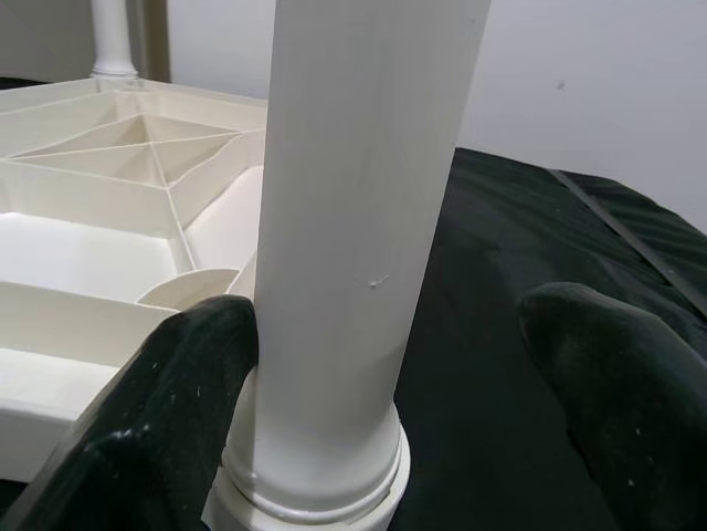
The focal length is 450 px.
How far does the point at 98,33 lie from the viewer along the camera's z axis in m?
0.50

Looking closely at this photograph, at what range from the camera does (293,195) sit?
78mm

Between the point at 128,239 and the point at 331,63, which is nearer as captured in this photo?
the point at 331,63

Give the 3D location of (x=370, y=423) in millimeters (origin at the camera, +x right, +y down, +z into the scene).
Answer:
(4, 37, 101)

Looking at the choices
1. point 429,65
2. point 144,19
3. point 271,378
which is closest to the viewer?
point 429,65

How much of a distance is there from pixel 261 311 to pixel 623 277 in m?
0.31

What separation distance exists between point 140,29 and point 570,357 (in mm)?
633

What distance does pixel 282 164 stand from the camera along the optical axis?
0.257ft

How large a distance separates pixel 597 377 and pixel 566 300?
0.053 feet

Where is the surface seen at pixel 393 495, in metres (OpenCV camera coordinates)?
(0.010, 0.059, 0.111)

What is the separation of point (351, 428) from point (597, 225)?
0.40 m

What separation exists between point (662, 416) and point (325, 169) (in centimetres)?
6.2

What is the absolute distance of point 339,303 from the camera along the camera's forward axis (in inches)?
3.34

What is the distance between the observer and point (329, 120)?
0.07 m

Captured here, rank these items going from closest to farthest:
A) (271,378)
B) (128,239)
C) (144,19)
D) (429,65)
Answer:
(429,65)
(271,378)
(128,239)
(144,19)

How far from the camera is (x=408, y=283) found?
8.8cm

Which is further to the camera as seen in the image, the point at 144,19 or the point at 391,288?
the point at 144,19

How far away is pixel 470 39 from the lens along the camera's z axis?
0.07 metres

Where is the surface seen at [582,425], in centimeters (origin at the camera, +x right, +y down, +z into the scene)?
(4.0, 2.9, 7.7)

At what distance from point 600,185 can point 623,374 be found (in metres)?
0.61

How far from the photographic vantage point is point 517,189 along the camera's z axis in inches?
19.65

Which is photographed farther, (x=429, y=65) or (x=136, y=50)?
(x=136, y=50)

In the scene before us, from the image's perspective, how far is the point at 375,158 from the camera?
0.242ft
